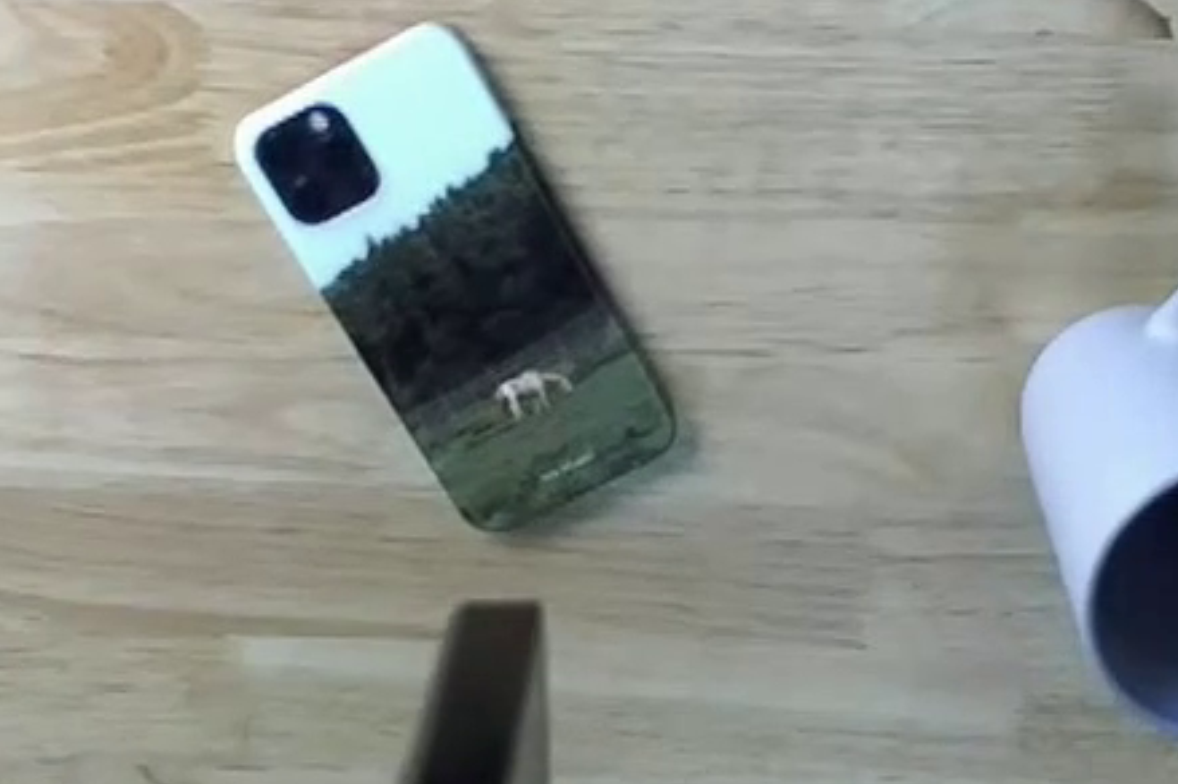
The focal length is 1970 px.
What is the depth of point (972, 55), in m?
0.569
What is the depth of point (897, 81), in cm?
57.1
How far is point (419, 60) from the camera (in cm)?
55.5
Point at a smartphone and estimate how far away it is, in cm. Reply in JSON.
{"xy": [414, 210], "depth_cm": 57.1}
